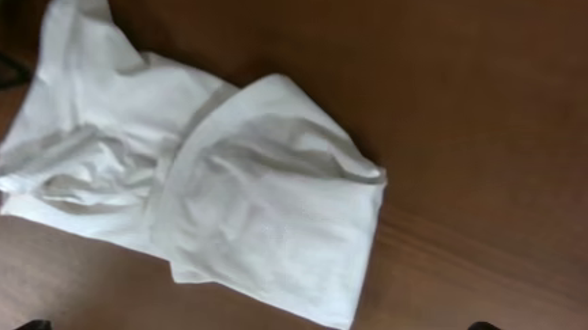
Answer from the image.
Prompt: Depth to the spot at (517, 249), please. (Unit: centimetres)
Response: 39 centimetres.

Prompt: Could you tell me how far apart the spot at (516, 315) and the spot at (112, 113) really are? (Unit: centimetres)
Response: 43 centimetres.

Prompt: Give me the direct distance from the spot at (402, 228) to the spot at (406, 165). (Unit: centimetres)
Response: 6 centimetres.

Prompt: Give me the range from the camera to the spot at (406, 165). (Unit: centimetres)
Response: 41 centimetres.

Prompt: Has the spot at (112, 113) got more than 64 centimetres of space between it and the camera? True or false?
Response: False.

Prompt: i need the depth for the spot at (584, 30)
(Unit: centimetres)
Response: 39 centimetres.

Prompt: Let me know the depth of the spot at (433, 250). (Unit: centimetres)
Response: 41 centimetres.

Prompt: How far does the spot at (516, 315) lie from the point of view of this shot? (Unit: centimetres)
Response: 39 centimetres.

